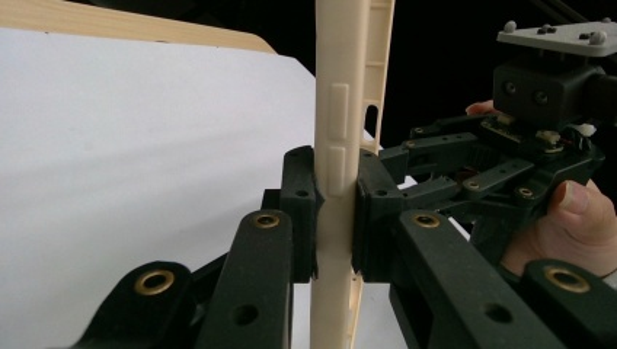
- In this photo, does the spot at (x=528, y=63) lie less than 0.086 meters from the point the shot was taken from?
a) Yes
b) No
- b
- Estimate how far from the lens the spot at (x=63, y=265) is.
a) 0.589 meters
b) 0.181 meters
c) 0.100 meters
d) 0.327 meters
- b
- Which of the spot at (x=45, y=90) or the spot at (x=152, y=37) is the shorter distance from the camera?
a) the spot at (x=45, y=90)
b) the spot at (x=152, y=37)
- a
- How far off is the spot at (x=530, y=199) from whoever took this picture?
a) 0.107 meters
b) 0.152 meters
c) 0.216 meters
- b
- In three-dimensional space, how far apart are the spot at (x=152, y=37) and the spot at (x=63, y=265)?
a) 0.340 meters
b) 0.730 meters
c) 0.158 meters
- a
